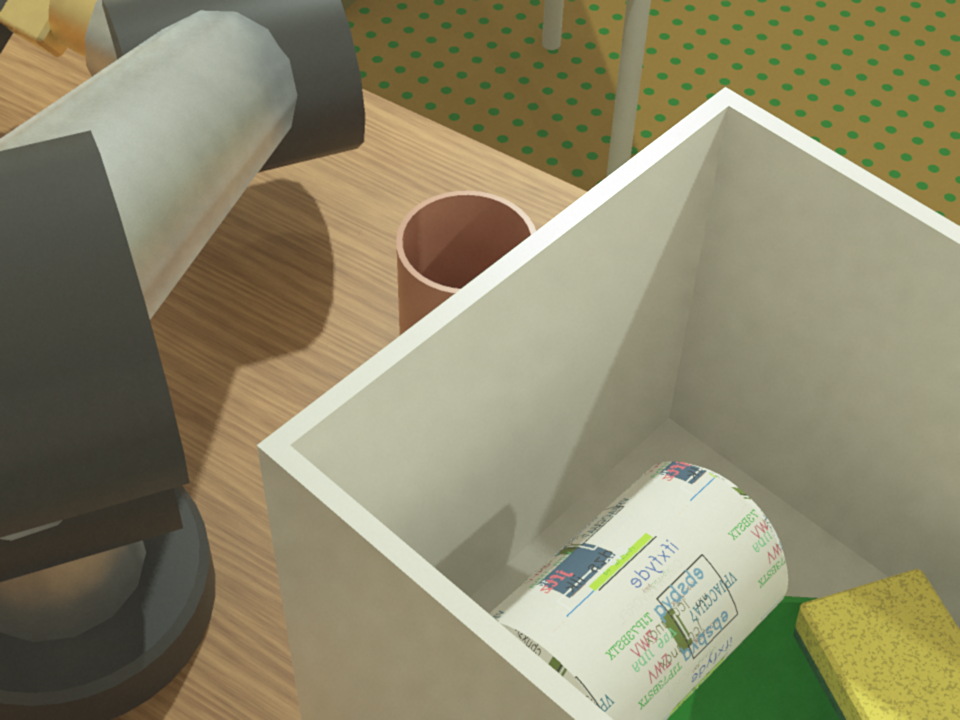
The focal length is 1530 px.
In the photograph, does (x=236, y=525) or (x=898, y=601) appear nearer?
(x=898, y=601)

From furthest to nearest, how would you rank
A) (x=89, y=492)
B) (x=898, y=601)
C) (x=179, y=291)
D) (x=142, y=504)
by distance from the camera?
1. (x=179, y=291)
2. (x=898, y=601)
3. (x=142, y=504)
4. (x=89, y=492)

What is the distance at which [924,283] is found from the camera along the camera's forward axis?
2.017 ft

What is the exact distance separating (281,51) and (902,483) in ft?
1.219

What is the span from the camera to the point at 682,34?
2335mm

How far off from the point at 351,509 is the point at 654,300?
239 mm

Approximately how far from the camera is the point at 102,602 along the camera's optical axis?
677 mm

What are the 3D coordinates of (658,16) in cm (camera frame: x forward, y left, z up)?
(236.1, -27.6, 53.0)

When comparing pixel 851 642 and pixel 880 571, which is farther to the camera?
pixel 880 571

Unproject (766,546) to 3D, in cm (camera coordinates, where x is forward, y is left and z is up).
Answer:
(61.9, -11.6, -7.5)

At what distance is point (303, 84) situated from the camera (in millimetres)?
786

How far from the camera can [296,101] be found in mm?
789

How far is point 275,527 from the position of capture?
22.00 inches

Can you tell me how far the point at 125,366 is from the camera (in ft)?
1.301

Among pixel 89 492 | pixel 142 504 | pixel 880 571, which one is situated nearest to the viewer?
pixel 89 492

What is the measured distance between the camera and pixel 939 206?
2112 millimetres

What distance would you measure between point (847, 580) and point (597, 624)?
0.697 feet

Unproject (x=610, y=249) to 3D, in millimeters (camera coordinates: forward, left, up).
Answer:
(630, -54, 45)

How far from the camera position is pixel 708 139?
0.641 metres

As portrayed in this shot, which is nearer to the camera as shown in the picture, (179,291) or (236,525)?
(236,525)

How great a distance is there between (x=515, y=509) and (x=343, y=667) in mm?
146

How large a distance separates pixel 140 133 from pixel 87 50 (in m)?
0.295

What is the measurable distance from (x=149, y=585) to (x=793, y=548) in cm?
31.1
